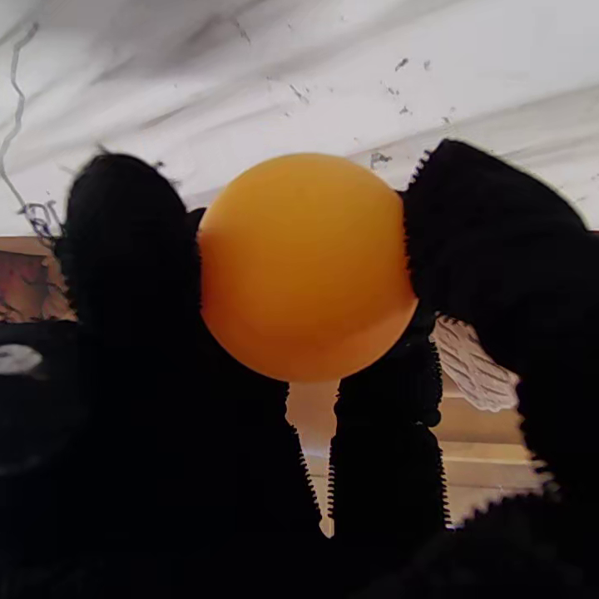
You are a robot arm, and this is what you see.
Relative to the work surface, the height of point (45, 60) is 0 inches.
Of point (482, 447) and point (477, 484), point (482, 447) is lower.
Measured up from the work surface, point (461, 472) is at 8 inches.
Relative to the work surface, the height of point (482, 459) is 8 inches.
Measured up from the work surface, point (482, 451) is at 7 inches.
